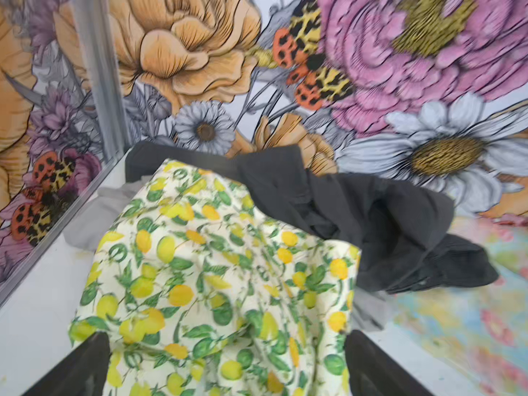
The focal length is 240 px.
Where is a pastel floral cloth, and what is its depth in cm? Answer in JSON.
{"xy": [504, 329], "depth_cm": 36.7}
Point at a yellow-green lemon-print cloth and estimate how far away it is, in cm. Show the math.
Pixel: (219, 294)
Opposite edges: (83, 291), (347, 313)
Size in pixels = sqrt((347 - 83)**2 + (313 - 291)**2) = 265 px
Actual size ~ 26.3 cm
Distance = focal length * actual size / size in pixels = 240 * 26.3 / 265 = 23.8 cm
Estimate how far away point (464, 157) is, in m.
0.432
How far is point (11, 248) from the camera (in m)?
0.355
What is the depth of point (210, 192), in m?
0.305
